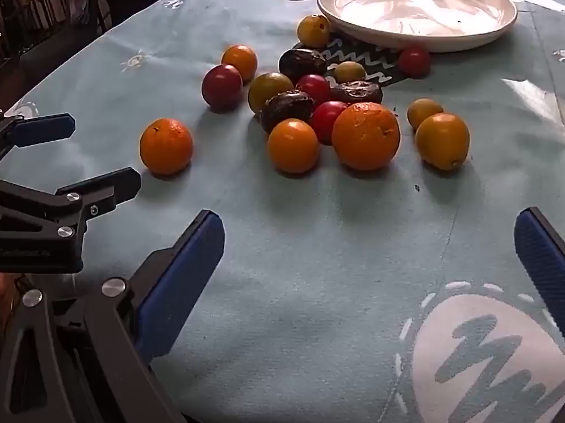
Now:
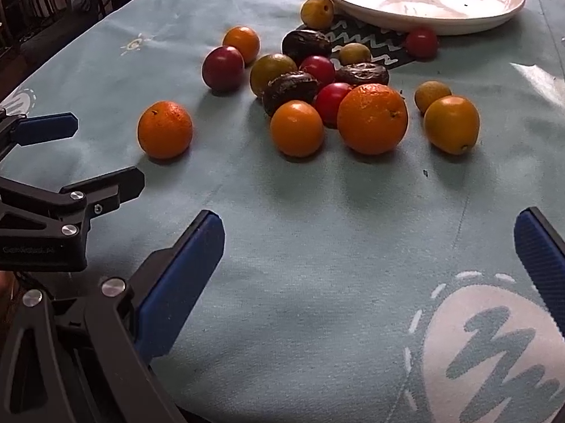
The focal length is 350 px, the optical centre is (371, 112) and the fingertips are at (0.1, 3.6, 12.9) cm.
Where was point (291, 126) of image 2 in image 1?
[288, 143]
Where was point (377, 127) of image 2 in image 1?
[370, 144]
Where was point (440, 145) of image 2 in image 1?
[432, 161]
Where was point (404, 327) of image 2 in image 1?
[394, 334]
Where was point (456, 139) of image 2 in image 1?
[446, 155]
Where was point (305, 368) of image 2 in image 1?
[299, 372]
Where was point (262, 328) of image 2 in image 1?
[258, 335]
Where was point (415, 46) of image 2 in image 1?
[409, 64]
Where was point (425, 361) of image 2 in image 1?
[414, 366]
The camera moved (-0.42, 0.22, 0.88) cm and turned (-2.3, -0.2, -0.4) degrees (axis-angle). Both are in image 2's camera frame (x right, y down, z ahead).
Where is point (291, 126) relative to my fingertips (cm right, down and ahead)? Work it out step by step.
Same point in image 1: (288, 143)
Lens distortion: small
Corrected for the turn = (288, 143) rotated by (2.3, 0.2, 0.4) degrees = (289, 128)
Parallax in x = 289 - 291 = -2 px, too small to triangulate
Estimated depth: about 21.8 cm
Right of the camera = (x - centre x) * depth / focal length = (291 - 371) * 21.8 / 350 = -5.0 cm
Down from the camera = (y - centre y) * depth / focal length = (126 - 112) * 21.8 / 350 = 0.9 cm
From the fingertips = (right, down, depth) - fingertips = (-5.0, 0.9, 21.8) - (0.1, 3.6, 12.9) = (-5.1, -2.7, 8.9) cm
Between the fingers? no
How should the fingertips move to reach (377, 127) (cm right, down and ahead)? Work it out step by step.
Same point in image 1: (370, 144)
Lens distortion: small
Corrected for the turn = (370, 144) rotated by (2.3, 0.2, 0.4) degrees = (371, 130)
Parallax in x = 371 - 377 = -6 px, too small to triangulate
Estimated depth: about 21.3 cm
Right of the camera = (x - centre x) * depth / focal length = (377 - 371) * 21.3 / 350 = 0.4 cm
Down from the camera = (y - centre y) * depth / focal length = (127 - 112) * 21.3 / 350 = 0.9 cm
From the fingertips = (right, down, depth) - fingertips = (0.4, 0.9, 21.3) - (0.1, 3.6, 12.9) = (0.3, -2.7, 8.4) cm
Between the fingers? no
